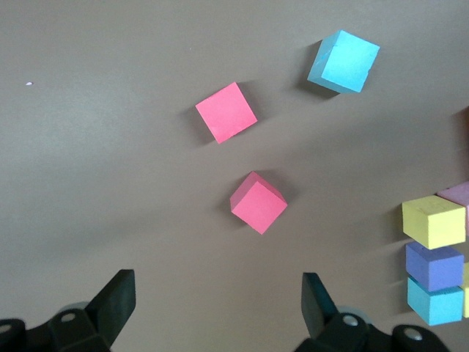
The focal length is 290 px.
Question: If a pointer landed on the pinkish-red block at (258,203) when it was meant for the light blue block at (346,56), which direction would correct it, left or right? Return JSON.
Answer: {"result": "right"}

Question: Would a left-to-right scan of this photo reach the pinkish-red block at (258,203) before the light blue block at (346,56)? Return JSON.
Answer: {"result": "yes"}

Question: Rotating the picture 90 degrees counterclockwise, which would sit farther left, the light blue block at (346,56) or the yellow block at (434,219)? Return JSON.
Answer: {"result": "the light blue block"}

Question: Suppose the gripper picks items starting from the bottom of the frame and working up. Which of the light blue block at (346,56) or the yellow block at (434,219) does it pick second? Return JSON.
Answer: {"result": "the light blue block"}

